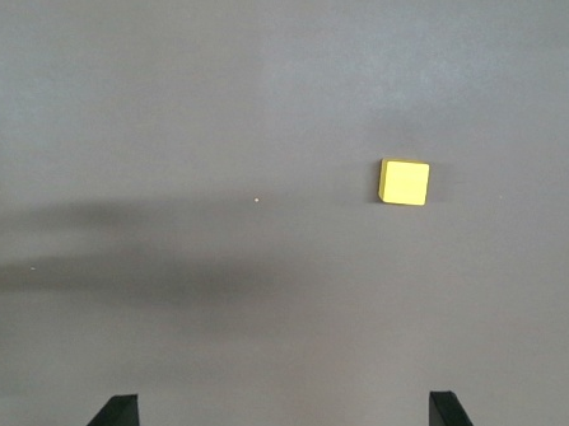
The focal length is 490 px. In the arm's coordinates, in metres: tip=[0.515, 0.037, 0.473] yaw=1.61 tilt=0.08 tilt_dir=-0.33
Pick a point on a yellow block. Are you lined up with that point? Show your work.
Yellow block: at (404, 177)
Spot straight below the gripper: (316, 198)
Offset right in the image: about 0.104 m
Offset up in the image: about 0.031 m
Image right, in the arm's axes = (cos(yaw), sin(yaw)) = (cos(1.61), sin(1.61)) = (-0.039, 0.999)
Image up, in the arm's axes = (-sin(yaw), cos(yaw)) = (-0.999, -0.039)
Move = offset right * image right + offset up * image up = 0.104 * (-0.039, 0.999) + 0.031 * (-0.999, -0.039) = (-0.035, 0.103) m
Target = tip + move = (0.515, 0.037) + (-0.035, 0.103) = (0.480, 0.140) m
Length of the move = sqrt((-0.035)^2 + 0.103^2) = 0.109 m
Lined up (within 0.02 m)? 0.109 >= 0.02, so no
